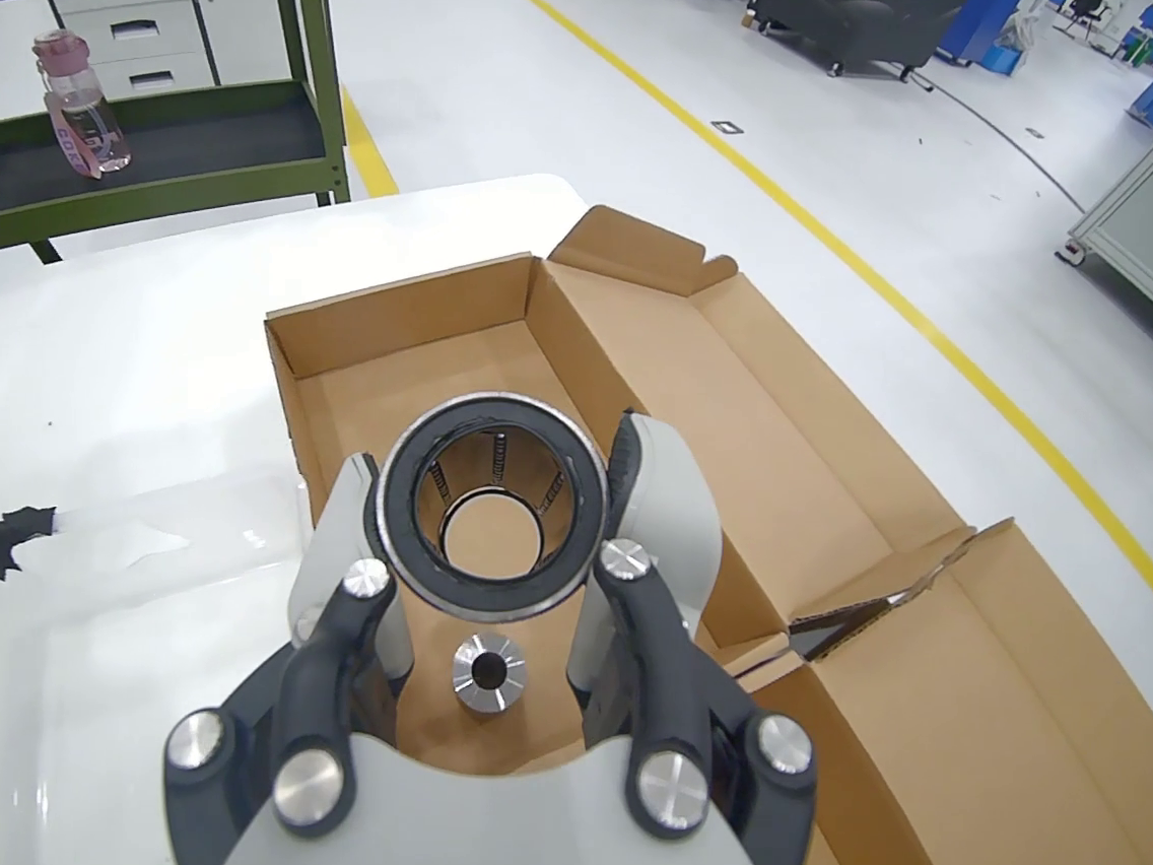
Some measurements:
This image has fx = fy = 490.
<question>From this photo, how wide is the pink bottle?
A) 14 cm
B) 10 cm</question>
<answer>B)</answer>
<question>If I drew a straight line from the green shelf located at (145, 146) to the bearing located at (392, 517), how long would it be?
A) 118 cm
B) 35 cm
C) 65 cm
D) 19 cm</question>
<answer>A)</answer>
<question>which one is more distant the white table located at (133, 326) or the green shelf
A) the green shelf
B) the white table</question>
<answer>A)</answer>
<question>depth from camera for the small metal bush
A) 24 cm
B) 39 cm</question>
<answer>A)</answer>
